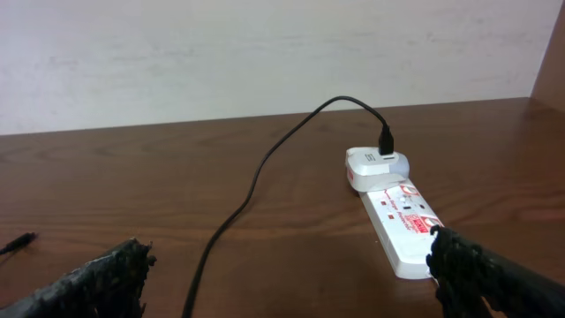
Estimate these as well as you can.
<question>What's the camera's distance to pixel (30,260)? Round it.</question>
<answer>12 inches</answer>
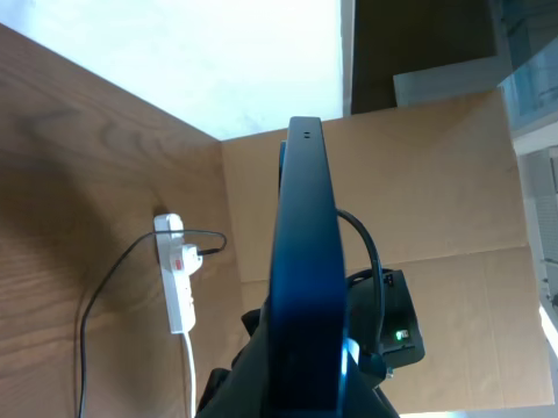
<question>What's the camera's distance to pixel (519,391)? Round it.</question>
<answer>36 inches</answer>
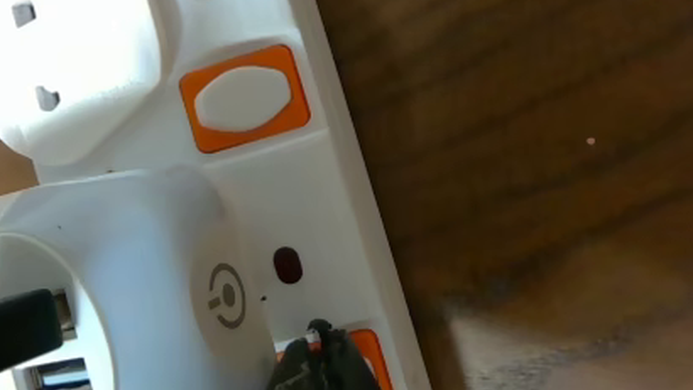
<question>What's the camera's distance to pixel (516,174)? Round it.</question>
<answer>4 inches</answer>
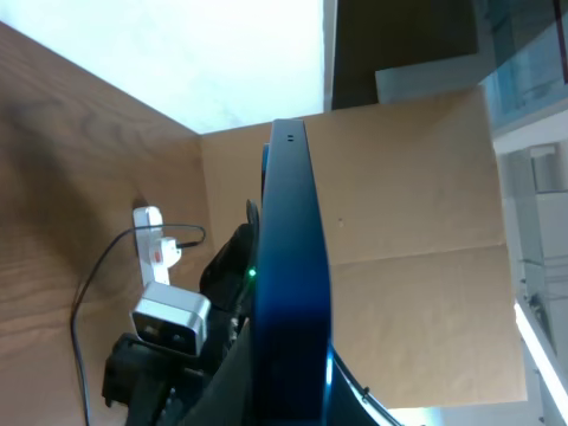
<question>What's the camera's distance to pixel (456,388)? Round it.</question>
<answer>39 inches</answer>
